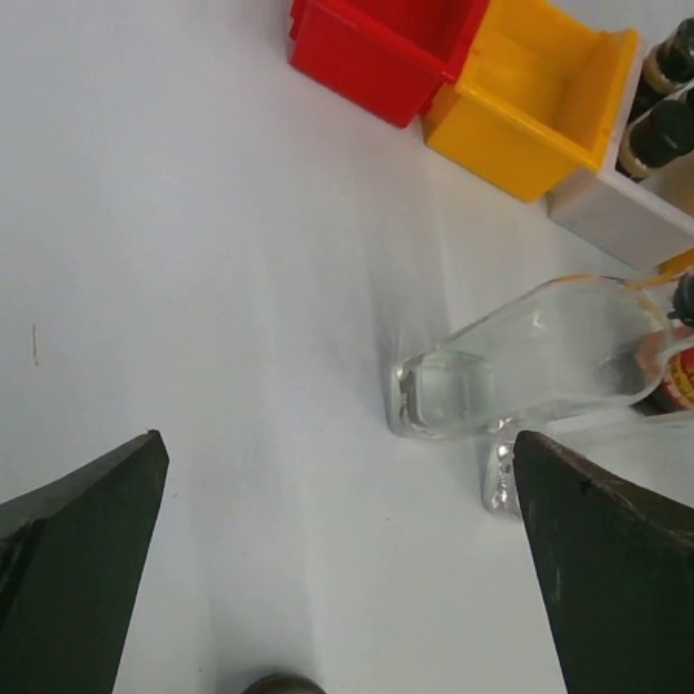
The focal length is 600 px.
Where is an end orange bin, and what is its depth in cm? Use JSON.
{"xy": [529, 54], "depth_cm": 52.9}
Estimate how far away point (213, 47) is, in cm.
43.8
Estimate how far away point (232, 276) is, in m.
0.41
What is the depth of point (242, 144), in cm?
42.9
